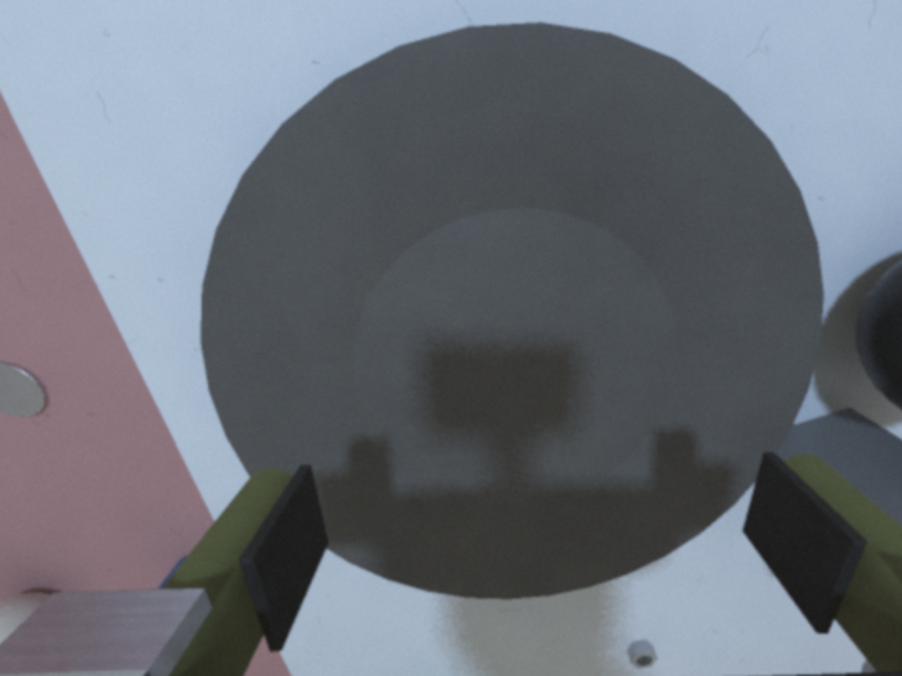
> Gripper-to-plate seen at x=513, y=309 alignment offset, please. I need it in millimeters.
left: 2, up: 26
> Am I supposed to move up or down in my camera frame to point at the spot at pixel x=185, y=249?
up
> Which way is the nut seen at x=642, y=655 from the hand, and how far along each of the hand's axes? I need it in millimeters.
right: 71, down: 167, forward: 67
> Measure the gap from the fingertips to the coin seen at x=10, y=390. I need it in millimeters. Just the number.
200
> What forward advance puts the fingertips level with the plate seen at x=513, y=309? I need it in millimeters. Just the number.
66
> sideways + vertical offset from gripper axis to the spot at pixel x=463, y=509
I need it in millimeters.
left: 22, down: 63
> What is the projected distance from the fingertips to the spot at pixel x=463, y=509 along the approach direction? I need it in millimeters. Just the number.
65
> How far is the spot at pixel x=185, y=249 beyond where the jaws currently end, along the gripper axis? I need it in millimeters. Just the number.
67
